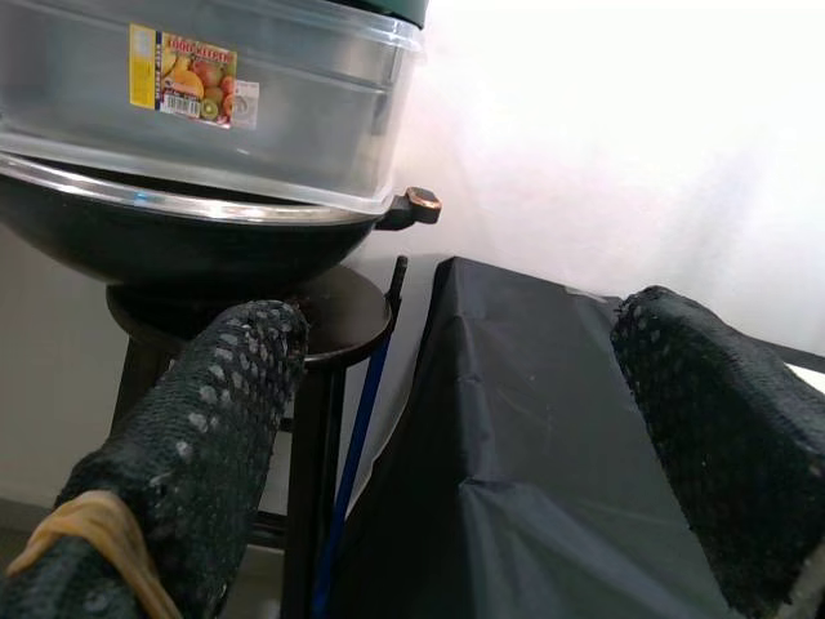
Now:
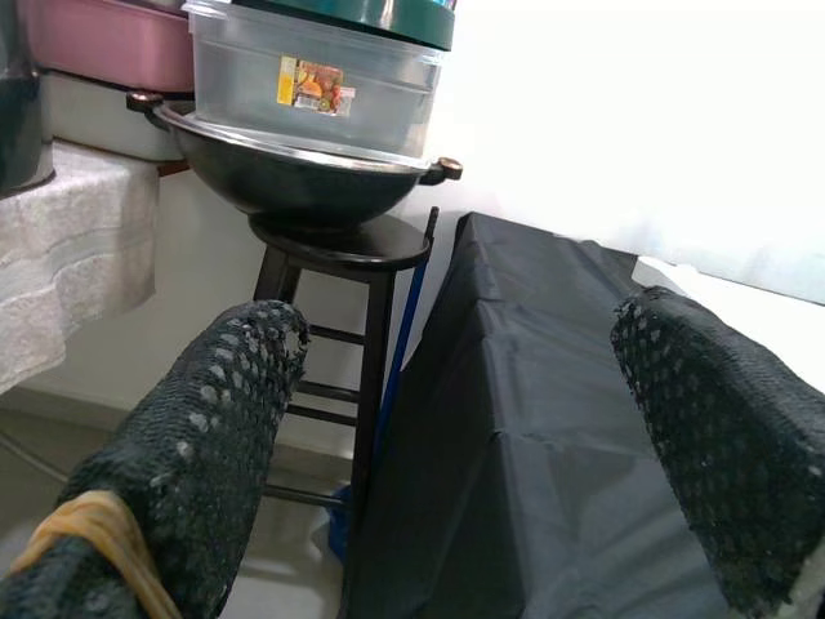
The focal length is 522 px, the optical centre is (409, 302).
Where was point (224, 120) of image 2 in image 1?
[48, 132]
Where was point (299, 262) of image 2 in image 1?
hidden
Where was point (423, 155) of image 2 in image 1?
[379, 189]
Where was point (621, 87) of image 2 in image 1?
[663, 89]
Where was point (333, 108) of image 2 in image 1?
[224, 116]
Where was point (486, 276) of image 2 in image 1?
[482, 411]
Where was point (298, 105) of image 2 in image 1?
[166, 108]
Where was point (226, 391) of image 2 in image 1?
on the gripper
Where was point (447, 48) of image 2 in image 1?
[417, 21]
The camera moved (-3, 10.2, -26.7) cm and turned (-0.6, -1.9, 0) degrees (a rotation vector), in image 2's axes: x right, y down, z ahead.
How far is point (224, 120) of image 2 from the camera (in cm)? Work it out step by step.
In image 1: (48, 132)
Lens distortion: small
Without the rotation = (48, 132) rotated by (0.6, 1.9, 0) degrees = (72, 130)
Shift in x = 72 - 224 = -152 px
Pixels from centre = 72 - 409 = -337 px
Depth = (focal length * move right - pixels from centre * move ahead) / shift = (522 * (-3) - (-337) * (-26.7)) / (-152) = (-1566 - 8997.9) / (-152) = -10563.9 / (-152) = 69.5 cm
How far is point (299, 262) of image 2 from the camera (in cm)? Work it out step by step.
In image 1: hidden, so can't triangulate
Estimated depth ~ 74.6 cm
